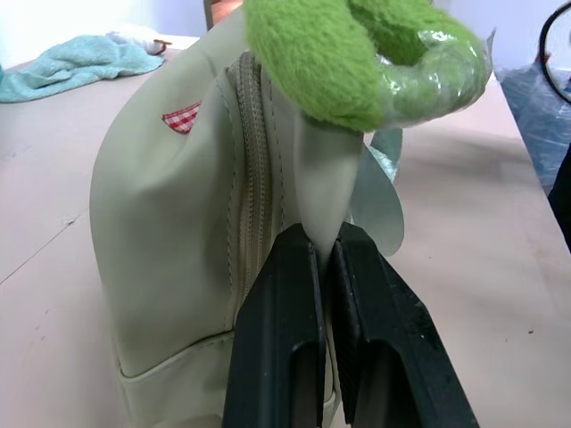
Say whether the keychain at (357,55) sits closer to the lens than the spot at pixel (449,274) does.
yes

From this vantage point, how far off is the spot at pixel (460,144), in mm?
approx. 389 millimetres

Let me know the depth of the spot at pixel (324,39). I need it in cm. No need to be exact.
approx. 6 centimetres

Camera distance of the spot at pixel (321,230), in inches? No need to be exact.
approx. 3 inches

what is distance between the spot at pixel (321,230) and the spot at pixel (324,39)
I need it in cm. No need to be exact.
approx. 4 centimetres

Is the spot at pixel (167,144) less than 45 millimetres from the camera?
no

